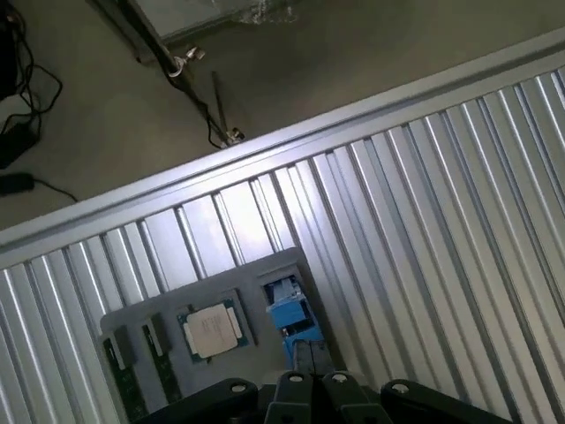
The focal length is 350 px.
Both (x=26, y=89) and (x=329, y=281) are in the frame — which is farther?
(x=26, y=89)

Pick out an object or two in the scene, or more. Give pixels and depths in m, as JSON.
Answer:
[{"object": "disk", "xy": [289, 313], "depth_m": 0.175}, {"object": "square silver chip", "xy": [213, 331], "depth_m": 0.312}]

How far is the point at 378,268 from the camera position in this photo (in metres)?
0.335

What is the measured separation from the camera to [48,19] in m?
1.218

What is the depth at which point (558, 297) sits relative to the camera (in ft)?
1.110

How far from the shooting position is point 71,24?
1219mm

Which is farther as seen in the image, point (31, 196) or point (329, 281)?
point (31, 196)

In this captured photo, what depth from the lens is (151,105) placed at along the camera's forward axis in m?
1.200

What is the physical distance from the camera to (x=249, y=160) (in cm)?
34.5

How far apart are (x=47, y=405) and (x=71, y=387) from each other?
29 millimetres

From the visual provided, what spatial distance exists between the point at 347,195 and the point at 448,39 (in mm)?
1180

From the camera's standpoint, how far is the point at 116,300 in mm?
336

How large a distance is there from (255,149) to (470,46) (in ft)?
4.025

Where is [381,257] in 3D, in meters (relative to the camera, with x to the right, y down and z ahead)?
(0.097, 0.040, 0.336)

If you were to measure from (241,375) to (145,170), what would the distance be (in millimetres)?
1010

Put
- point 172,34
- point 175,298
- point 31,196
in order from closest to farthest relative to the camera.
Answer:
point 175,298 → point 172,34 → point 31,196

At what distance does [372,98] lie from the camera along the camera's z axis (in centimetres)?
34.4

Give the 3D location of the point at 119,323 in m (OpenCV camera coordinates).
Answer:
(-0.153, 0.102, 0.326)
